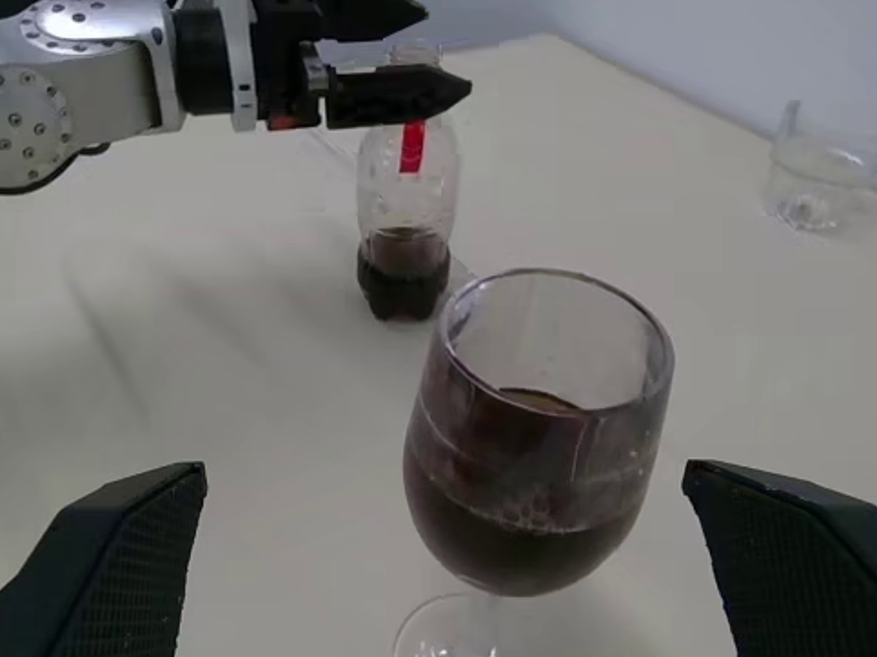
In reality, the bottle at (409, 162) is 6cm wide.
